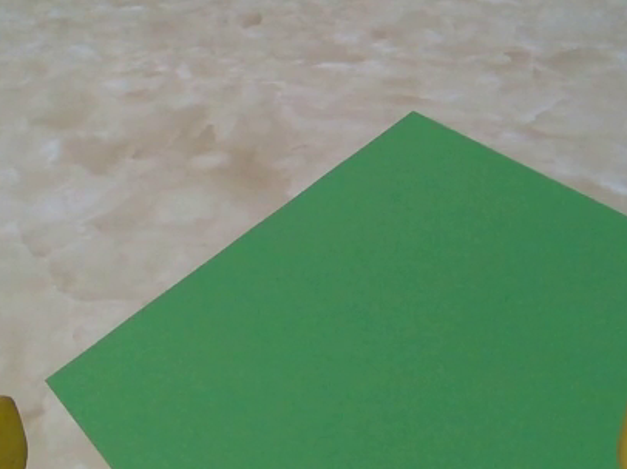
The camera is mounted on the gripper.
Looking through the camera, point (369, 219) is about 24.7 centimeters away.
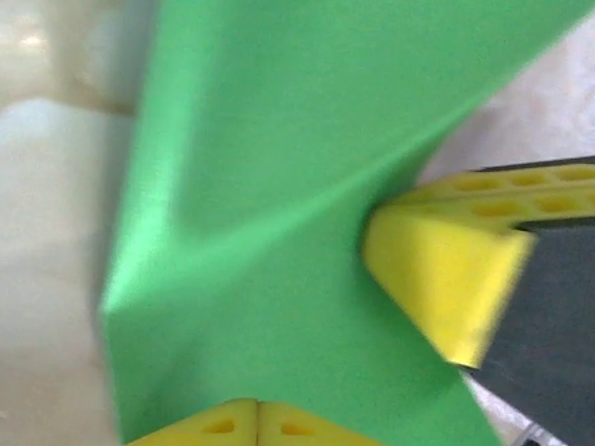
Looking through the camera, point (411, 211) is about 12.6 centimeters away.
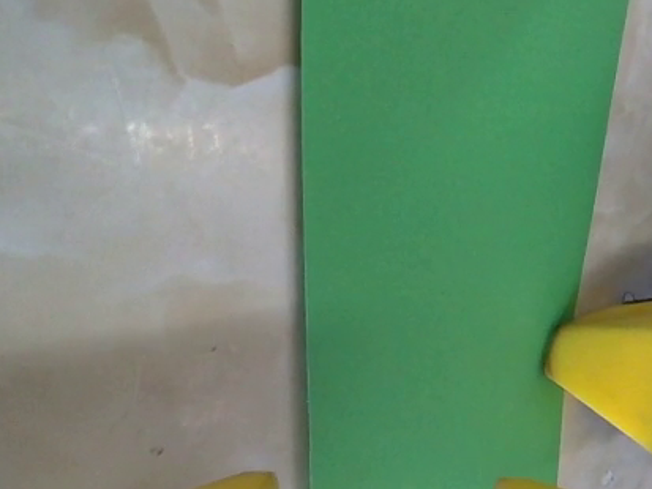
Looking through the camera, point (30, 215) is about 7.9 centimeters away.
